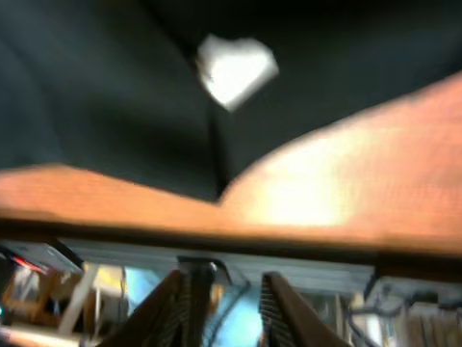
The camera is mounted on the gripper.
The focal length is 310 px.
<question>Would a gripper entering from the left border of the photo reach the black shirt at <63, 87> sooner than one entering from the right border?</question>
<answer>Yes</answer>
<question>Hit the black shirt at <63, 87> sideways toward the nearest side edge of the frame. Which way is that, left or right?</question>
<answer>Left</answer>
